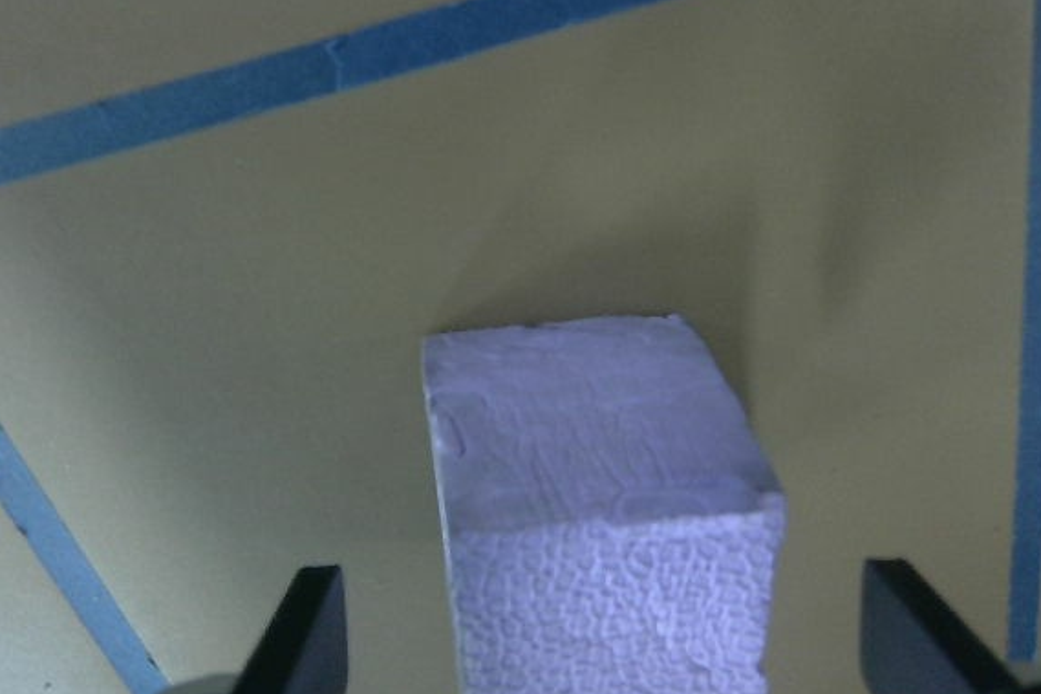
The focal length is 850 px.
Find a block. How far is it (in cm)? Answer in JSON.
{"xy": [611, 502], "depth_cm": 13.3}
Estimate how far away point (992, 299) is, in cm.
20.1
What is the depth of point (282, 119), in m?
0.162
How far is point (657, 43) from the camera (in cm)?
16.4
